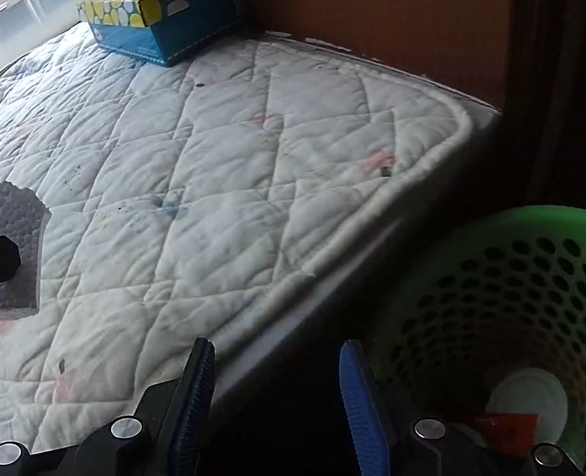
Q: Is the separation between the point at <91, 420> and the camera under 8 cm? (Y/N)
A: N
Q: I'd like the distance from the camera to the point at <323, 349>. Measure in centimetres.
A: The point at <323, 349> sits about 23.2 cm away.
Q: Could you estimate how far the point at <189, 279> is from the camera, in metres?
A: The depth is 0.224 m.
